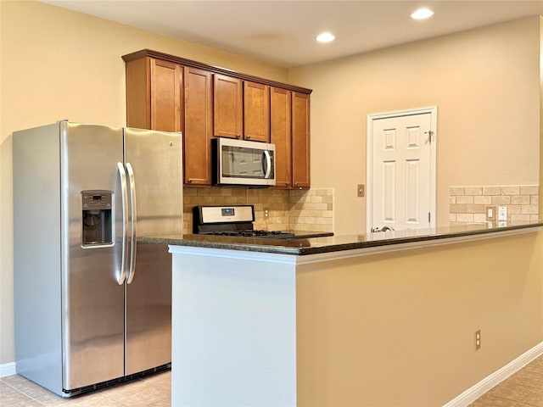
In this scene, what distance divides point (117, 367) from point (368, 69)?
342cm

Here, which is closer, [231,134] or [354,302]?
[354,302]

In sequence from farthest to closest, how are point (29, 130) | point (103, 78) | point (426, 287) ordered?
point (103, 78), point (29, 130), point (426, 287)

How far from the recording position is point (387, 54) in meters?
4.75

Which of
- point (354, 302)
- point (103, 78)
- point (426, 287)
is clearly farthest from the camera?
point (103, 78)

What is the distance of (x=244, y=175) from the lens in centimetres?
461

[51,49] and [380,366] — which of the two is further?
[51,49]

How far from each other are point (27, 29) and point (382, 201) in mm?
3219

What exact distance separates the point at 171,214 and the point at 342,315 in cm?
178

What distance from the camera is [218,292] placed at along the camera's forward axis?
89.1 inches

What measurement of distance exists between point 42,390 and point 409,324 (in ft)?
7.56

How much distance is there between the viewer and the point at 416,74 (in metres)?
4.57

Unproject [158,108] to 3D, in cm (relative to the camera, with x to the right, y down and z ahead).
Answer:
(-87, -73, 395)

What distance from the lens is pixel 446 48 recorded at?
4.37m

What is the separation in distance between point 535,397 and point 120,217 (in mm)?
2764

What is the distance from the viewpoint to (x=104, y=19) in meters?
3.94

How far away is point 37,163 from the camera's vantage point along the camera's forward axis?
3285 mm

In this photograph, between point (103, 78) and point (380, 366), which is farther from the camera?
point (103, 78)

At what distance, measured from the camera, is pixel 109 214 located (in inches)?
130

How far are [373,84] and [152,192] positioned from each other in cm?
249

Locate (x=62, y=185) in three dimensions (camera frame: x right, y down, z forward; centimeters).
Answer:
(-126, -11, 311)

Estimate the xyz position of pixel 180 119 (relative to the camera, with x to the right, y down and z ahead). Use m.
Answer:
(-0.73, -0.67, 4.13)

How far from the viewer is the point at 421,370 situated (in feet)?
8.52
